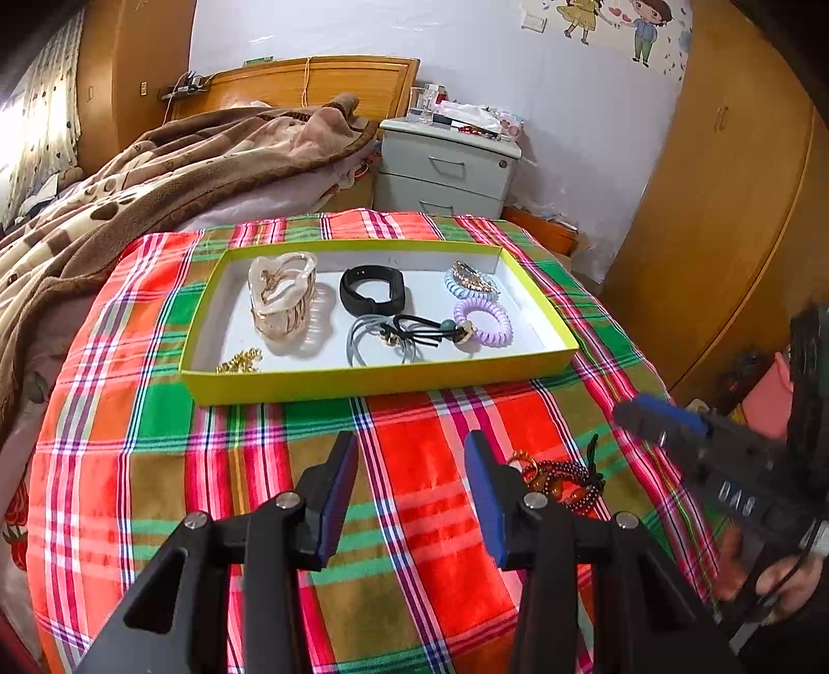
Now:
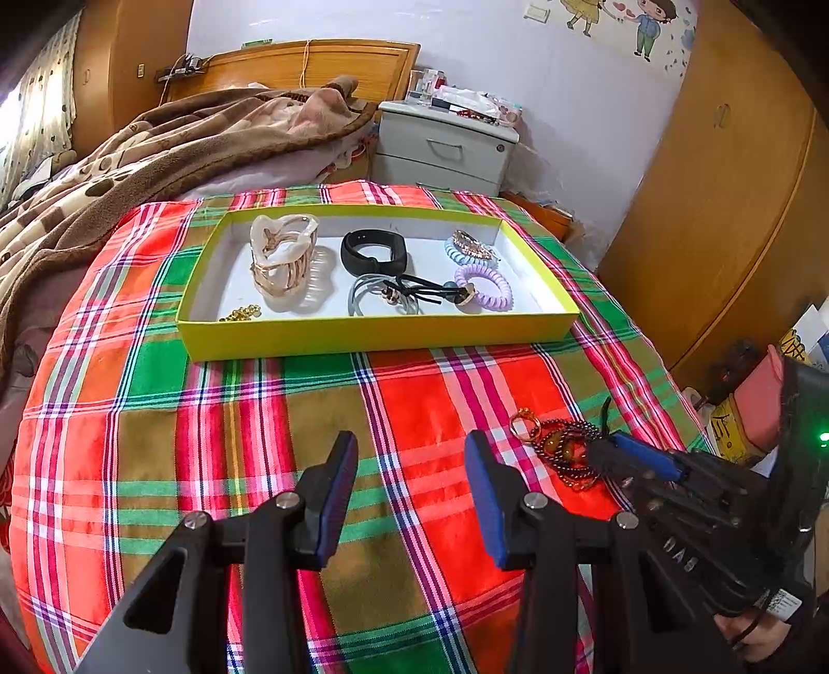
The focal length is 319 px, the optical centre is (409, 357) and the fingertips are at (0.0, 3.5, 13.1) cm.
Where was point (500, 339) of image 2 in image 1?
[499, 378]
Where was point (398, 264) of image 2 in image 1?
[396, 304]
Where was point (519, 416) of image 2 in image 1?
[515, 458]
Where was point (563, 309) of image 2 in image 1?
[563, 344]
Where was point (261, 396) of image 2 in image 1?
[264, 443]
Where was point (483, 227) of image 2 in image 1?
[483, 256]
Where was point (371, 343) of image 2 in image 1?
[370, 388]
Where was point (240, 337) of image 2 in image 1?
[242, 384]
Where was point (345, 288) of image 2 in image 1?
[344, 330]
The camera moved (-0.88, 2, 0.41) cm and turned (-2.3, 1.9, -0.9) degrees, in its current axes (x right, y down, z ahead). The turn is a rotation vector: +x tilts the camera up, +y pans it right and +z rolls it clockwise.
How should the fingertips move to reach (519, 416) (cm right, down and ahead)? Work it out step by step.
Same point in image 1: (515, 458)
Lens distortion: too large to triangulate
Depth by eye ~ 19.1 cm
Right of the camera ~ 6.9 cm
Down from the camera ~ 3.7 cm
From the fingertips = (right, down, depth) - fingertips = (6.9, 3.7, 19.1) - (0.0, 3.5, 13.1) = (6.9, 0.2, 6.0) cm
Between the fingers? no
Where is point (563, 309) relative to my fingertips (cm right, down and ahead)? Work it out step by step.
Same point in image 1: (563, 344)
Lens distortion: too large to triangulate
Depth by eye ~ 23.8 cm
Right of the camera ~ 12.6 cm
Down from the camera ~ -3.9 cm
From the fingertips = (right, down, depth) - fingertips = (12.6, -3.9, 23.8) - (0.0, 3.5, 13.1) = (12.6, -7.4, 10.7) cm
Between the fingers? no
